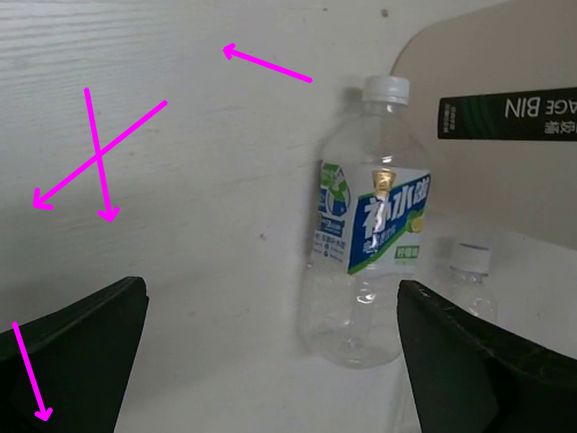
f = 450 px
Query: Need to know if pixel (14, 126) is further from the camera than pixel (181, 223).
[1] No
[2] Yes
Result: 1
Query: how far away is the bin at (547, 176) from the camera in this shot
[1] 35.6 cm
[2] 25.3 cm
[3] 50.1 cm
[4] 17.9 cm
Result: 2
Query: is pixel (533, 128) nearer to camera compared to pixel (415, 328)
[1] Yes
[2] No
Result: 2
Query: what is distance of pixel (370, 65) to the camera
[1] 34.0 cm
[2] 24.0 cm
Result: 1
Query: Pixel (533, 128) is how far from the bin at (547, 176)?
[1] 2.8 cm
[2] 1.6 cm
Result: 1
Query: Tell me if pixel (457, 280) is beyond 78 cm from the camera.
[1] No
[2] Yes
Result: 1
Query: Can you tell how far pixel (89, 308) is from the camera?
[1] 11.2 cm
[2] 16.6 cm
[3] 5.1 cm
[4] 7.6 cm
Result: 1
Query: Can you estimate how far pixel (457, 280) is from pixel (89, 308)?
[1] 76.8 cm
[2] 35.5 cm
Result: 2
